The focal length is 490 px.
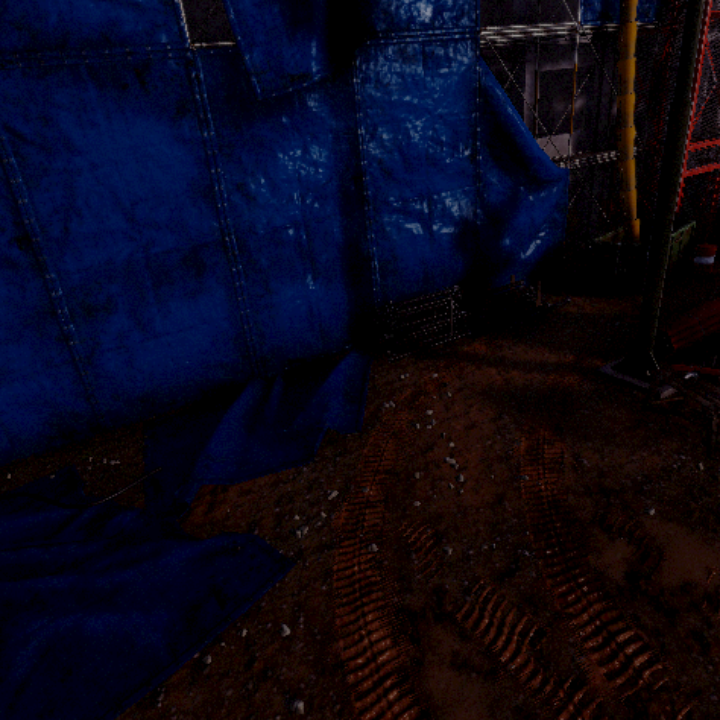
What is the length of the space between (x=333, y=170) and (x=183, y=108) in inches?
154

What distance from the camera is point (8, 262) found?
949 cm

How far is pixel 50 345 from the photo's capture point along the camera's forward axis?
10422 millimetres

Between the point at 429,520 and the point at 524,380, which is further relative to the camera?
the point at 524,380

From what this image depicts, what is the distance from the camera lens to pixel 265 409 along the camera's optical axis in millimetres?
11696

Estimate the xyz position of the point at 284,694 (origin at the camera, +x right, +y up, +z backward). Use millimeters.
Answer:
(-937, -4084, -6025)

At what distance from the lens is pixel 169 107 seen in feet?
33.0

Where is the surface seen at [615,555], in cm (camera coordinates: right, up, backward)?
(369, -282, -740)

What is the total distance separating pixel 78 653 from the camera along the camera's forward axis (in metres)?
6.58

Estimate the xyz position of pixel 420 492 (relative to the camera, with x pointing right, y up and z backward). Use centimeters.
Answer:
(105, -238, -890)

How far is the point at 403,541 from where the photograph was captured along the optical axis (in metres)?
7.94

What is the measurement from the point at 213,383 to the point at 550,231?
1244cm

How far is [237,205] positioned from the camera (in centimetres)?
1149

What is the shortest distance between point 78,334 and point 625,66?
58.3 ft

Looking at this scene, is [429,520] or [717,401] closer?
[429,520]

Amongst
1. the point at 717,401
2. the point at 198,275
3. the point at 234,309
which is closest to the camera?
the point at 717,401

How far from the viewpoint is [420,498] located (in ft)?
28.7

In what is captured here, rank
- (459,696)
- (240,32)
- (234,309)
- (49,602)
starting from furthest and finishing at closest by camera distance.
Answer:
(234,309) → (240,32) → (49,602) → (459,696)

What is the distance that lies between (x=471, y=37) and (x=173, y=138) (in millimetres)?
8636

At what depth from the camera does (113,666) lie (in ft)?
21.0

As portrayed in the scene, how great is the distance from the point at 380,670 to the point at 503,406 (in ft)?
21.2

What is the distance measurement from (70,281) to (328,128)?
7.12m

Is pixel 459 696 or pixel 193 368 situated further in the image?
pixel 193 368
